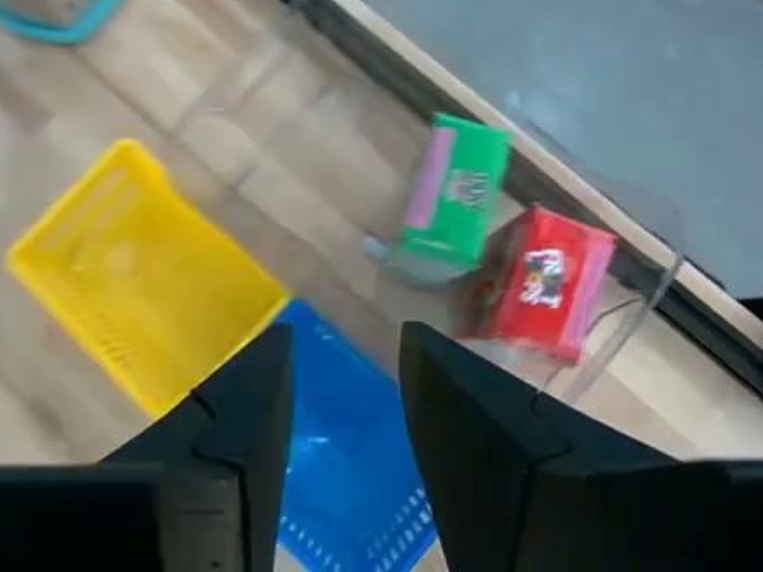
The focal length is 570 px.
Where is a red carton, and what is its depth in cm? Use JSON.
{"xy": [548, 252], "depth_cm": 27.2}
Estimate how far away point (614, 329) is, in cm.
38.8
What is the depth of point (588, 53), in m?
1.24
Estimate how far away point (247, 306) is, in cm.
40.0
